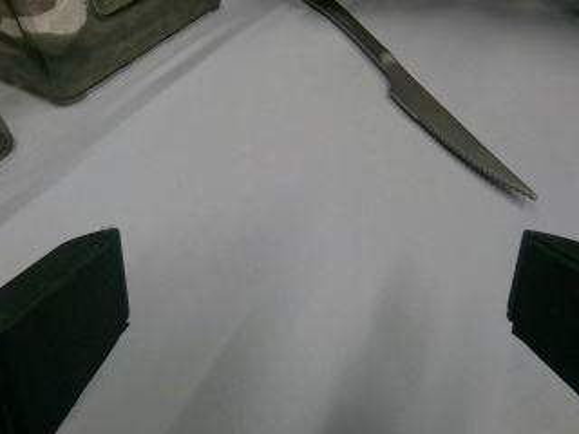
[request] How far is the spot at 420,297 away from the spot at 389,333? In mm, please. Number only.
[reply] 21
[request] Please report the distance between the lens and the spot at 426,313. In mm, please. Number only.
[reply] 148
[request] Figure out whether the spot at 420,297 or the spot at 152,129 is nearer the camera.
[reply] spot at 420,297
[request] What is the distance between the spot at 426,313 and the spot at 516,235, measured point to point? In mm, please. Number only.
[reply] 64
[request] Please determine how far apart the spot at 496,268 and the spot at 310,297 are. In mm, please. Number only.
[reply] 80
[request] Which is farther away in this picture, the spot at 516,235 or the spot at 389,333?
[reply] spot at 516,235
